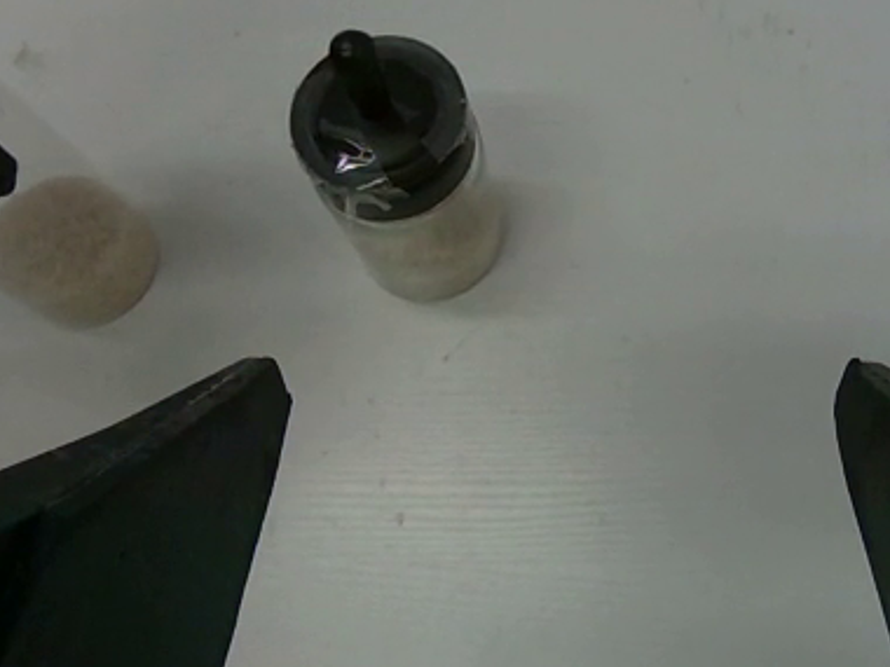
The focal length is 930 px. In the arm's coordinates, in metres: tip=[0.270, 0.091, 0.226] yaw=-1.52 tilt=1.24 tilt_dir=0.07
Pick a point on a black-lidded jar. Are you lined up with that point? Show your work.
Black-lidded jar: pixel (387, 146)
Where the gripper would land if lowered straight down: (590, 525)
Gap right in the image ≈ -0.063 m
Gap up in the image ≈ 0.109 m
Image right, in the arm's axes = (cos(yaw), sin(yaw)) = (cos(-1.52), sin(-1.52)) = (0.051, -0.999)
Image up, in the arm's axes = (-sin(yaw), cos(yaw)) = (0.999, 0.051)
Move = gap right × image right + gap up × image up = -0.063 × (0.051, -0.999) + 0.109 × (0.999, 0.051) = (0.106, 0.068) m
Target = tip + move = (0.270, 0.091) + (0.106, 0.068) = (0.376, 0.159) m
Length of the move = √(0.106² + 0.068²) = 0.126 m
Lined up (within 0.02 m)? 0.126 ≥ 0.02, so no
